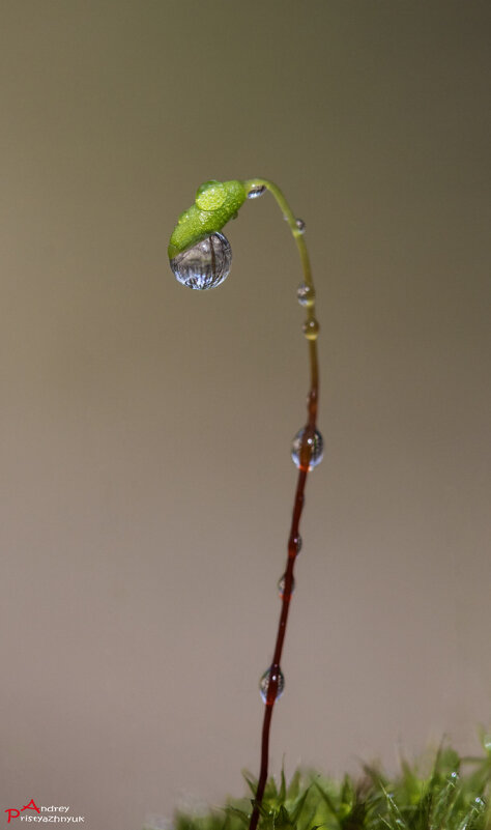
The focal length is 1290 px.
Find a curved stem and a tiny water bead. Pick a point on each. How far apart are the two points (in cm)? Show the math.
Curved stem: pixel (301, 484), depth ~ 3.9 cm
Tiny water bead: pixel (204, 263), depth ~ 4.1 cm
Gap across the image ~ 0.7 cm
Depth gap = 4.1 - 3.9 = 0.2 cm
Straight-line distance = sqrt(gap across the image**2 + depth gap**2) = sqrt(0.7**2 + 0.2**2) = 0.7 cm
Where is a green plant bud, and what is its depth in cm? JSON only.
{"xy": [206, 213], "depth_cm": 3.9}
